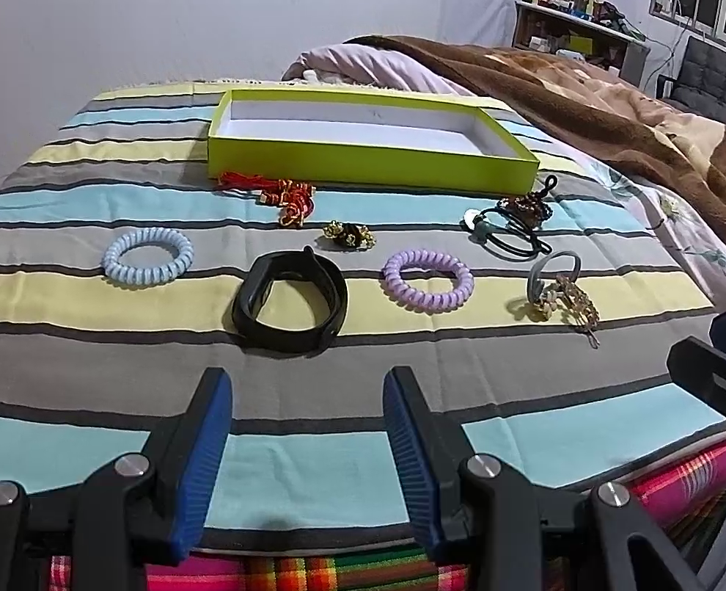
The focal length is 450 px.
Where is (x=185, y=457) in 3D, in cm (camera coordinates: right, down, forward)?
(-3.4, 3.2, 7.9)

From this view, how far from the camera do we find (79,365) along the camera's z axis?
17.7 centimetres

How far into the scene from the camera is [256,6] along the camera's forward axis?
4.066ft

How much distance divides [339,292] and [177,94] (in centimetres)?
41.4

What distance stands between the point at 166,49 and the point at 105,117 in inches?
38.16

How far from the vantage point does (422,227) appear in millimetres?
312

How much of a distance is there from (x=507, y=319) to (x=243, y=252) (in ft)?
0.524

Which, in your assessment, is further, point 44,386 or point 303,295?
point 303,295

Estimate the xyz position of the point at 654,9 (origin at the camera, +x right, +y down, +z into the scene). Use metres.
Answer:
(1.781, -1.576, 1.821)

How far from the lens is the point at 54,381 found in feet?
0.547

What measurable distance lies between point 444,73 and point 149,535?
870 millimetres

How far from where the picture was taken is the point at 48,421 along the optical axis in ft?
0.495

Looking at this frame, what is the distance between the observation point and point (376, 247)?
0.286 m

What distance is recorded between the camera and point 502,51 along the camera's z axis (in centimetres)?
106.8

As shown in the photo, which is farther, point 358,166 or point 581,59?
point 581,59

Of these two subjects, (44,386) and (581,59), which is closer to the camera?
(44,386)

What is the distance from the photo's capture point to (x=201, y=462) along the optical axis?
0.086 meters

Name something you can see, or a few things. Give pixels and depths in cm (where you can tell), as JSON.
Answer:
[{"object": "lime-green open box", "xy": [371, 158], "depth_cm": 33.4}, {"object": "brown blanket", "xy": [642, 125], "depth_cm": 74.6}, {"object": "purple spiral hair tie", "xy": [427, 278]}, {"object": "black wristband", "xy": [290, 302], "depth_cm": 23.7}, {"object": "blue spiral hair tie", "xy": [149, 258]}, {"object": "striped cloth", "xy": [92, 397], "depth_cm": 16.7}]
